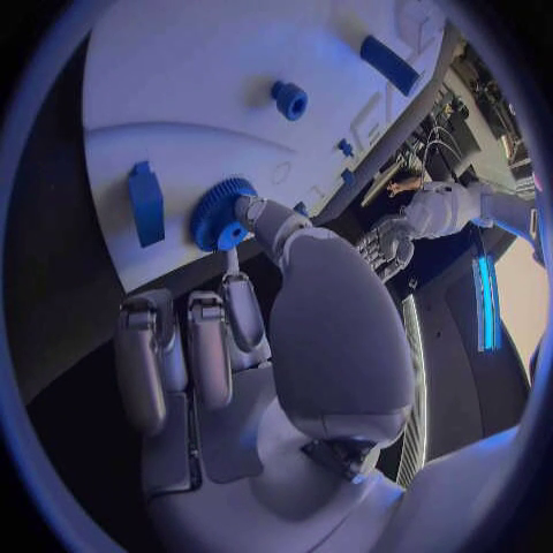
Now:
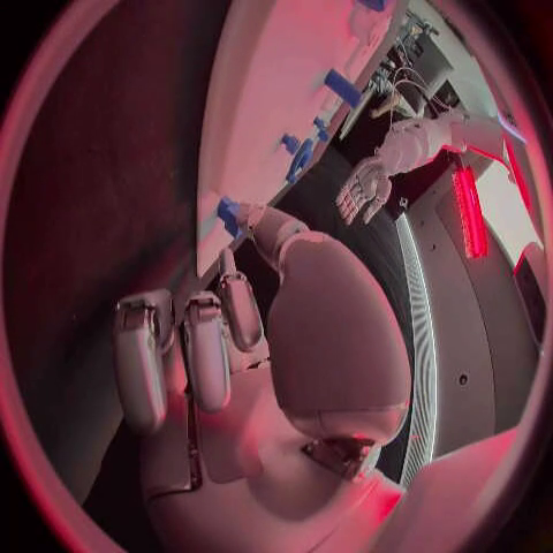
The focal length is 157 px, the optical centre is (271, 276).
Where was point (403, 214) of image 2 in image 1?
[411, 296]
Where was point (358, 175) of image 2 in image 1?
[379, 231]
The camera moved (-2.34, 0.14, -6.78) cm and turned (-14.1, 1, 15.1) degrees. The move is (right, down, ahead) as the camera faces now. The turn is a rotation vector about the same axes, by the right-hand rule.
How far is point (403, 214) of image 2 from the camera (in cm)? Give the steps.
Same point in image 1: (411, 296)
Lens distortion: too large to triangulate
Depth by eye ≈ 237.4 cm
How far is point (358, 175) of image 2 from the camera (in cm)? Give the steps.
Same point in image 1: (379, 231)
Lens distortion: too large to triangulate
Depth by eye ≈ 36.4 cm
